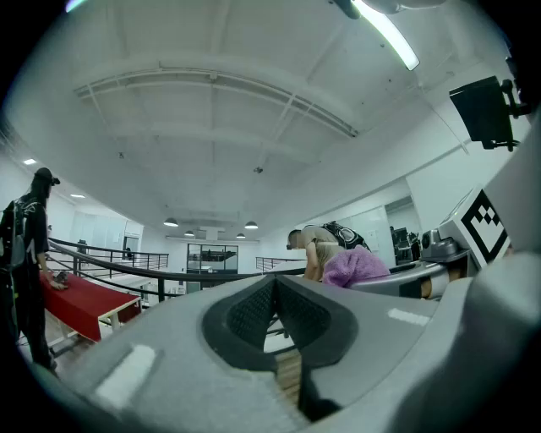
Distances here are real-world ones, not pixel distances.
The spot at [237, 175] and the spot at [242, 260] are 6.34 m apart.
From where the picture was taken, the spot at [316, 183] is about 3.23 m away.
From the viewpoint of this photo, the spot at [227, 129] is 2.27 m away.
Out of the spot at [374, 246] and the spot at [242, 260], closest to the camera is the spot at [374, 246].
In this image, the depth of the spot at [259, 193] is roughly 4.95 m.
Of the spot at [303, 158] and the spot at [237, 175], the more distant from the viewpoint is the spot at [237, 175].
The direct distance between the spot at [316, 183] and the spot at [303, 158] works out to 0.74 m.
